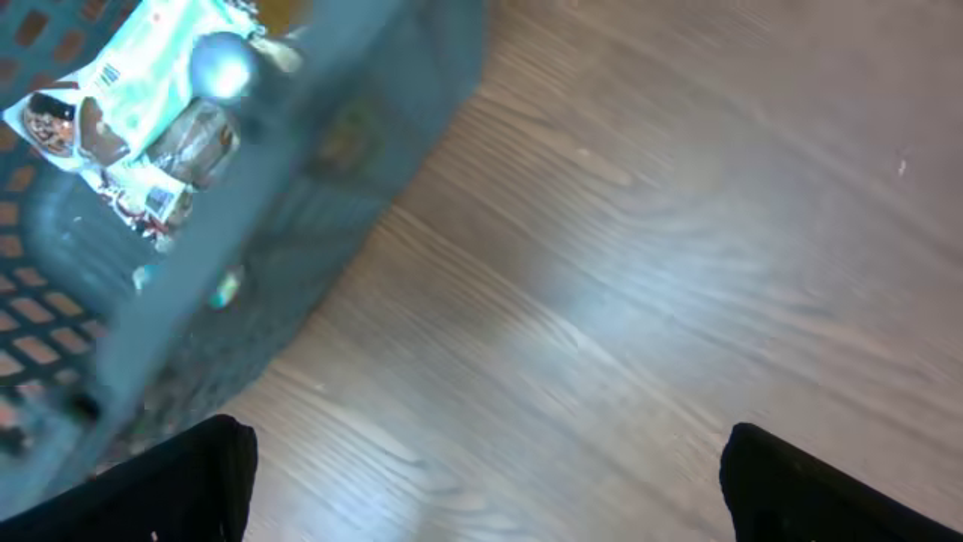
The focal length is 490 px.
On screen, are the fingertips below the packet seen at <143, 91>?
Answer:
yes
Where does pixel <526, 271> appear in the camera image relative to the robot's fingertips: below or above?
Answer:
above
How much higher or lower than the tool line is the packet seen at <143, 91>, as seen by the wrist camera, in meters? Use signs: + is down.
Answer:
-0.039
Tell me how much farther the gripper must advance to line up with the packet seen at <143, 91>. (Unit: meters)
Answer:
0.268
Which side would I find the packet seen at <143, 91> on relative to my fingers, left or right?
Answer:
left
